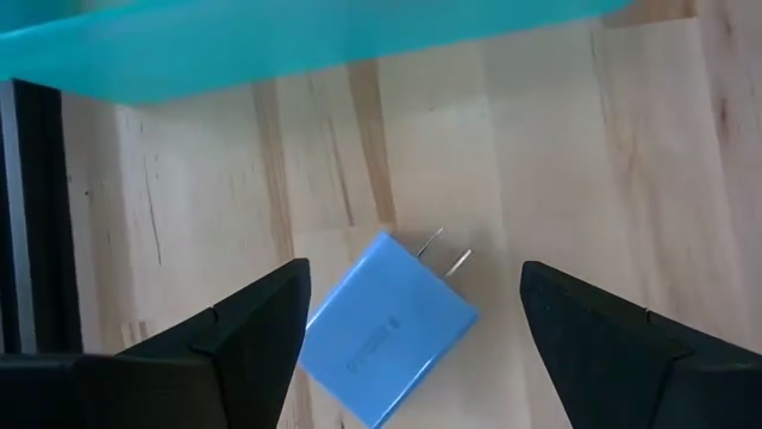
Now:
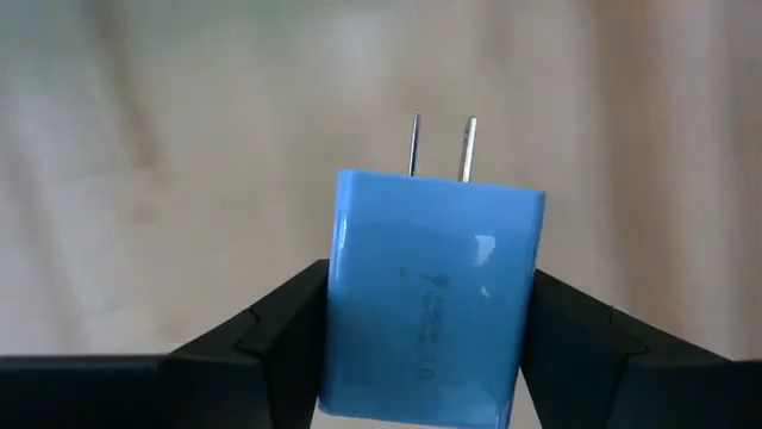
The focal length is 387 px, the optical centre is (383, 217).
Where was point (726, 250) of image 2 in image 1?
out of view
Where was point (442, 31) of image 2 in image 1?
[671, 108]
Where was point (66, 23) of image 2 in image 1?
[337, 99]
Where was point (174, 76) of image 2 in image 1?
[418, 144]
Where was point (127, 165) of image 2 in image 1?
[369, 219]
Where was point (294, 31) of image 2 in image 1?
[528, 107]
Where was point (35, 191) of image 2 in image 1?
[291, 236]
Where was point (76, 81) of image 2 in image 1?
[338, 146]
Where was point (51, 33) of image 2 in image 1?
[325, 108]
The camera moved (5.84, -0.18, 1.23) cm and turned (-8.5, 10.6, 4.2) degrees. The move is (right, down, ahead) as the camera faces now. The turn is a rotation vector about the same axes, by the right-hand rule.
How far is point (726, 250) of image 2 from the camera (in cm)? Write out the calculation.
In image 1: out of view, so can't triangulate
Depth ≈ 17.9 cm
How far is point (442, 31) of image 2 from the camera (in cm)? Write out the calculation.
In image 1: (671, 108)
Lens distortion: small
Without the rotation = (671, 108) rotated by (8.5, -10.6, -4.2) degrees = (574, 41)
Shift in x = 574 - 442 = 132 px
Pixels from centre = 574 - 383 = 191 px
Depth = (focal length · move right - pixels from centre · move ahead) / shift = (387 · 5.84 - 191 · 1.23) / 132 = (2260.08 - 234.93) / 132 = 2025.15 / 132 = 15.3 cm
